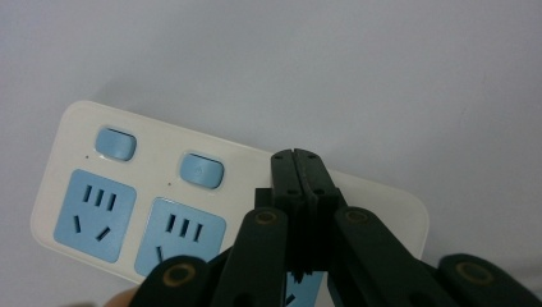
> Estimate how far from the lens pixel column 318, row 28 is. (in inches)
5.8 inches from the camera.
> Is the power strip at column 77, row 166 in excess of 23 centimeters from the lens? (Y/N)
N
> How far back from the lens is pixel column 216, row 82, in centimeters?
The camera is 15.3 centimeters from pixel column 216, row 82.
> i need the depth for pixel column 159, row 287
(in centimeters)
5.2 centimeters, roughly.
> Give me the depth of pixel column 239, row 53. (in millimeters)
152 millimeters or so.
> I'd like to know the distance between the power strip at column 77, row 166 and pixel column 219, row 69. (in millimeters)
About 84 millimeters.
